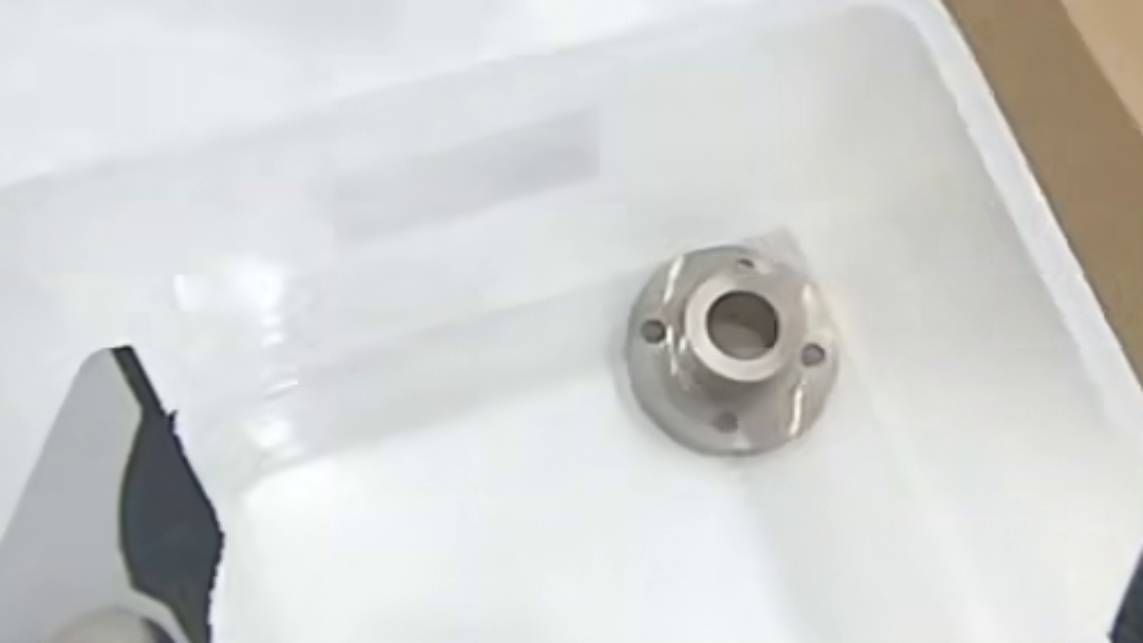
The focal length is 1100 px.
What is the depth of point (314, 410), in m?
0.274
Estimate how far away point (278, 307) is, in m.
0.282
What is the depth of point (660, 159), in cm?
31.1
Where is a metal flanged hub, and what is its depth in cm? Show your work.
Location: (729, 351)
Opposite edges: (626, 351), (837, 351)
Span in pixels = 837 - 626 = 211 px
Physical span ≈ 5.6 cm
Distance = focal length * physical span / span in pixels = 1100 * 5.6 / 211 = 29.2 cm
